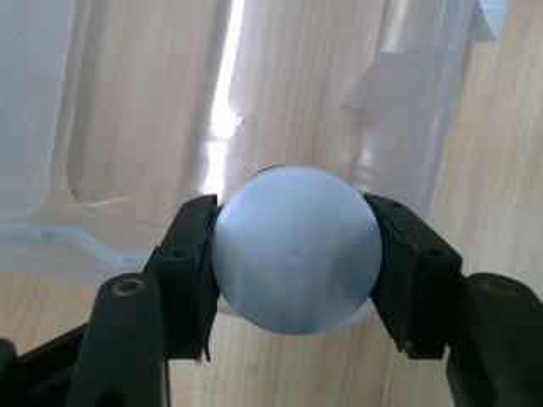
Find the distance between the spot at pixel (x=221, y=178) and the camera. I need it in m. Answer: Around 0.220 meters
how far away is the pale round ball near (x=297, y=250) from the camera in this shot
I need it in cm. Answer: Around 8.6 centimeters
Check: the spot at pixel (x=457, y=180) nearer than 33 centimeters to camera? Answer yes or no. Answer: Yes
